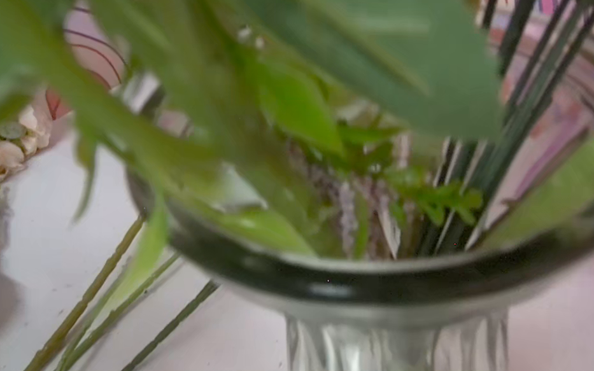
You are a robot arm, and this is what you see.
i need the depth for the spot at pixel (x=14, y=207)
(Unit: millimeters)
around 483 mm

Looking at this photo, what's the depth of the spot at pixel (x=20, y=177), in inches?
around 20.7 in

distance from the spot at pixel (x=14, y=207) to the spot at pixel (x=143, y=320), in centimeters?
around 23.4 cm

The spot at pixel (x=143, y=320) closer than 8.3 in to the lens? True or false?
false

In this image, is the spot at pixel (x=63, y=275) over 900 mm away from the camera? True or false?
false

